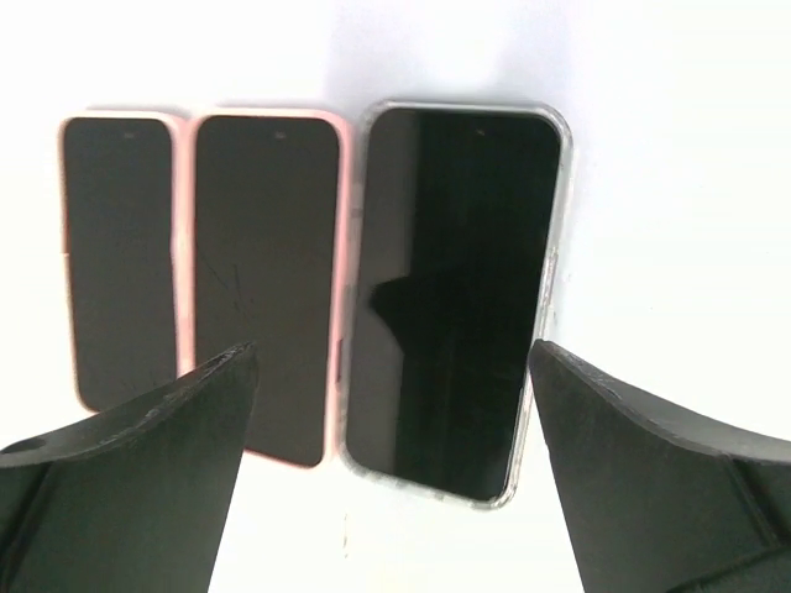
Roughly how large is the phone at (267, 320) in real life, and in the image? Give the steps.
Real span ≈ 14.5 cm
Edge pixels: (265, 455), (272, 111)
Span in the image = √((272 − 265)² + (455 − 111)²) = 344 px
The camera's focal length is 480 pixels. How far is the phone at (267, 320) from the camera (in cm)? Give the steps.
Distance = focal length × real span ÷ span in the image = 480 × 14.5 ÷ 344 = 20.2 cm
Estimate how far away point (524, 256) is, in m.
0.166
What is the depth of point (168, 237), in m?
0.209
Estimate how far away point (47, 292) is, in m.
0.248
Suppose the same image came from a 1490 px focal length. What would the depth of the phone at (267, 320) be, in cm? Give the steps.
Distance = focal length × real span ÷ span in the image = 1490 × 14.5 ÷ 344 = 62.8 cm
